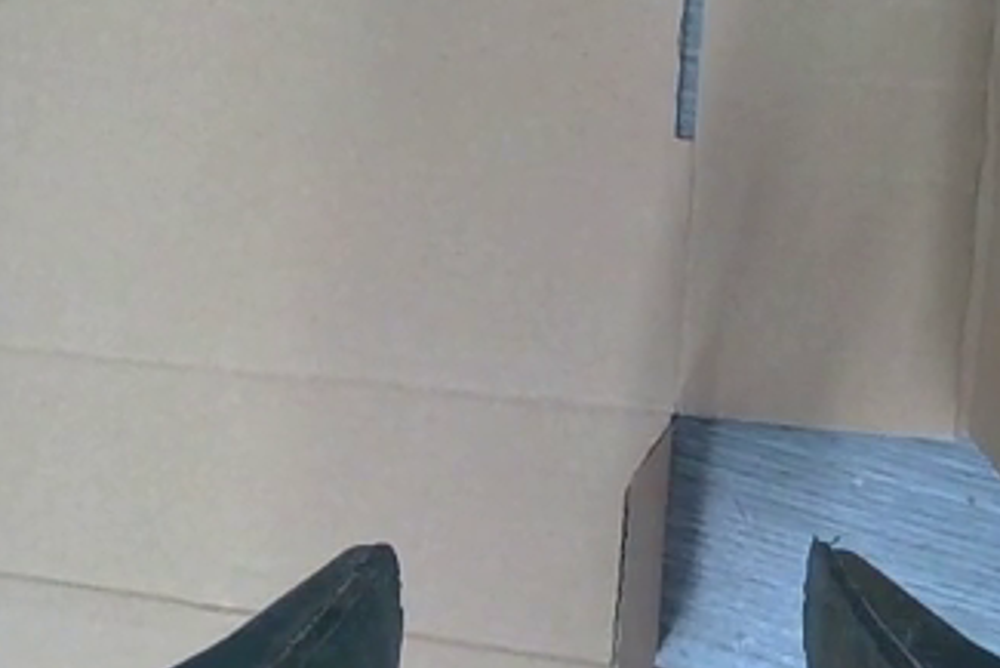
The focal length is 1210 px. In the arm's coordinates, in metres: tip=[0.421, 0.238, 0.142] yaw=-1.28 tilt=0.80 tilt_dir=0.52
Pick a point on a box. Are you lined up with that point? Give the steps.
Box: pixel (244, 121)
Where the gripper would land, going straight down: (727, 447)
Offset right in the picture ≈ -0.114 m
Offset up in the picture ≈ 0.075 m
Picture right, in the arm's axes = (cos(yaw), sin(yaw)) = (cos(-1.28), sin(-1.28)) = (0.287, -0.958)
Picture up, in the arm's axes = (-sin(yaw), cos(yaw)) = (0.958, 0.287)
Move = offset right × picture right + offset up × picture up = -0.114 × (0.287, -0.958) + 0.075 × (0.958, 0.287) = (0.039, 0.131) m
Target = tip + move = (0.421, 0.238) + (0.039, 0.131) = (0.460, 0.369) m
Length of the move = √(0.039² + 0.131²) = 0.137 m
Lined up (within 0.02 m)? 0.137 ≥ 0.02, so no
